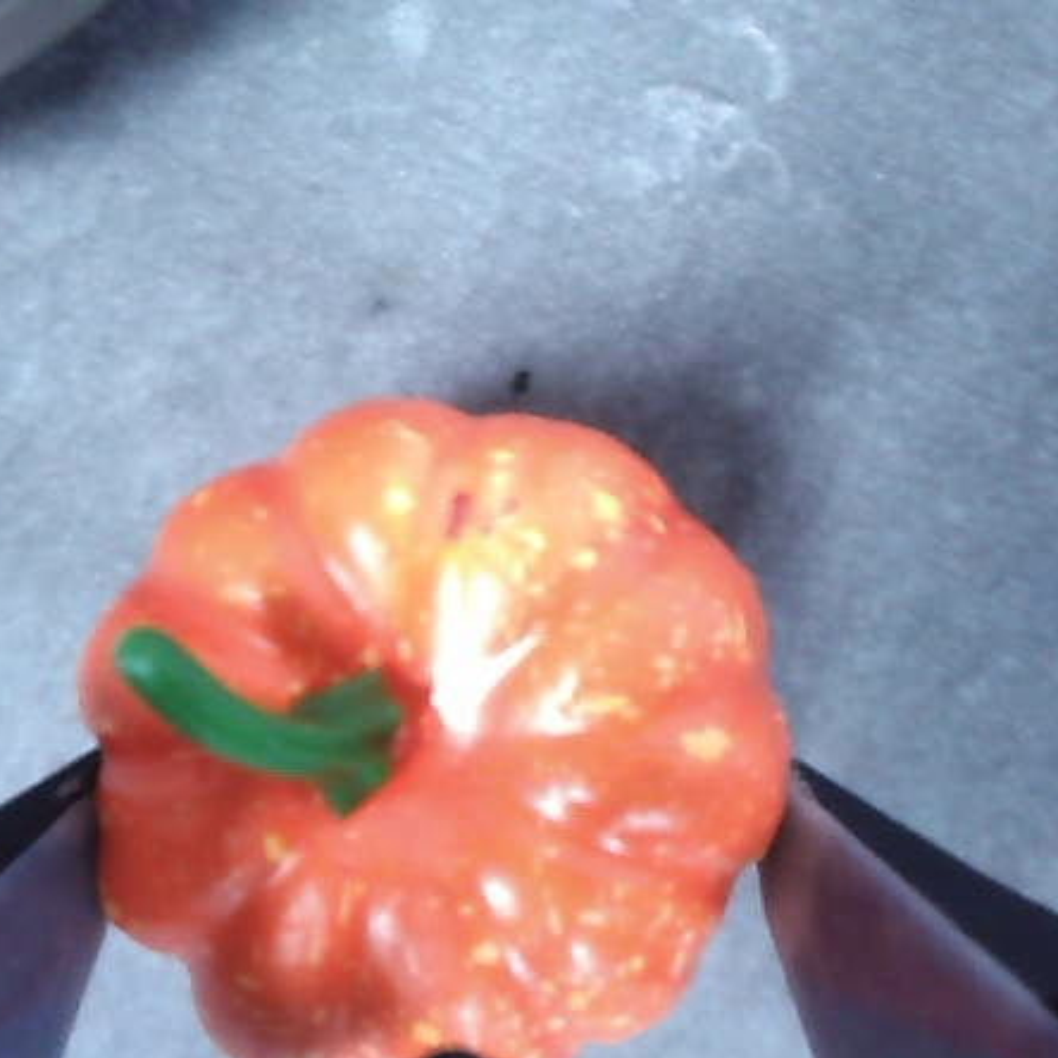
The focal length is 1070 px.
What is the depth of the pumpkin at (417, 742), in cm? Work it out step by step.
Real size ≈ 6.8 cm
Edges: (94, 733), (790, 753)
Size in the image = √((790 − 94)² + (753 − 733)²) = 696 px
Depth = focal length × real size ÷ size in the image = 1070 × 6.8 ÷ 696 = 10.5 cm
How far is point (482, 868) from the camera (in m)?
0.096
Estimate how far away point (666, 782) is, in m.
0.097
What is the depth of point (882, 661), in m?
0.158
